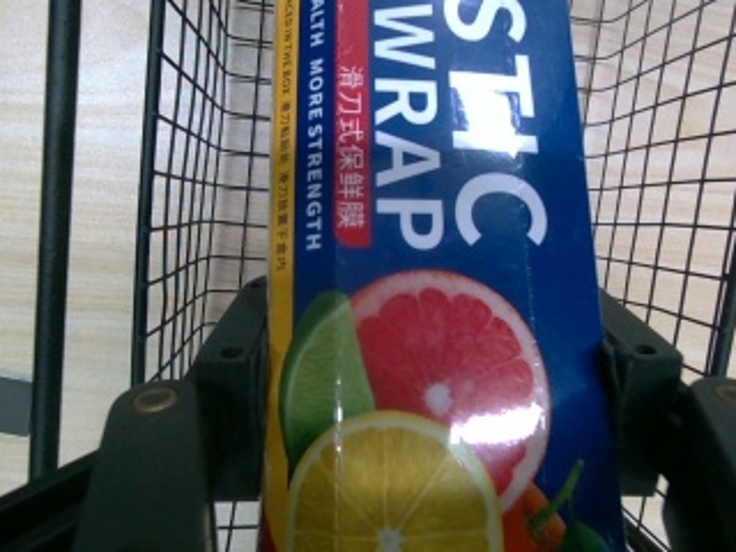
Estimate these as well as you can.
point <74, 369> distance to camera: 19.2 cm.
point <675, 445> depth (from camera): 7.1 cm.
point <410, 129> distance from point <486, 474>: 5.3 cm.
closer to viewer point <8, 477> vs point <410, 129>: Point <410, 129>.
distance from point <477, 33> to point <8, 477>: 22.6 cm.
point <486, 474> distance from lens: 7.2 cm.
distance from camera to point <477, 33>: 8.1 cm.
